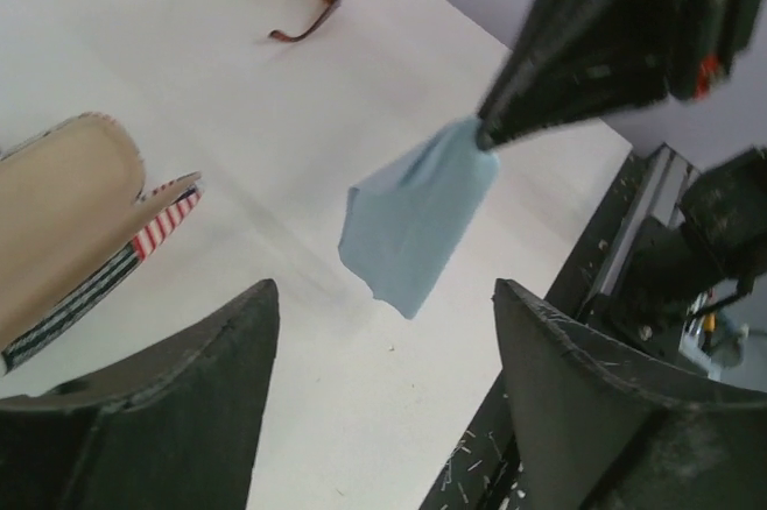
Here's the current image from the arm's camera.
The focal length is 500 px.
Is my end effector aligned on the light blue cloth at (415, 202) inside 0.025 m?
no
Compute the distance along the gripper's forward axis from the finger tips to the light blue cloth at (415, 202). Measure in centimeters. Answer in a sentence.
The forward distance from the fingertips along the gripper's axis to the light blue cloth at (415, 202) is 8.8 cm.
